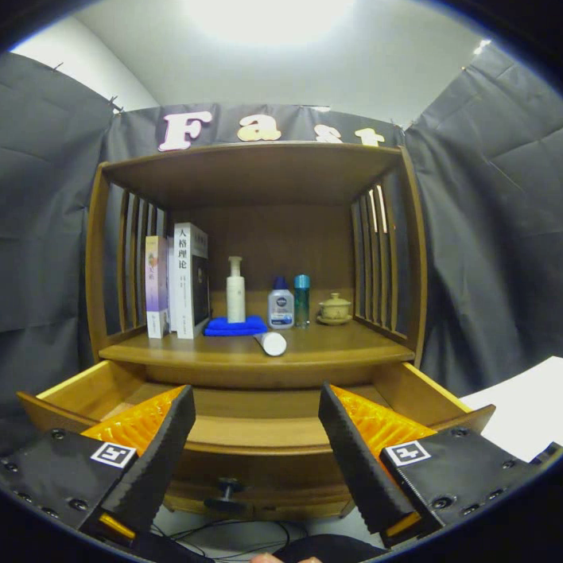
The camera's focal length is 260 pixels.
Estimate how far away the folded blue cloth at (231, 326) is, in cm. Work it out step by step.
True span ≈ 12.9 cm
Opposite edges: (206, 327), (265, 325)
Span in the image = √((265 − 206)² + (327 − 325)²) = 59 px
Distance from the camera = focal length × true span ÷ span in the image = 260 × 12.9 ÷ 59 = 56.8 cm
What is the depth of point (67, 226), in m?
0.802
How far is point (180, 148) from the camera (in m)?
1.054
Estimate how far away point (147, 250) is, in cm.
50.4
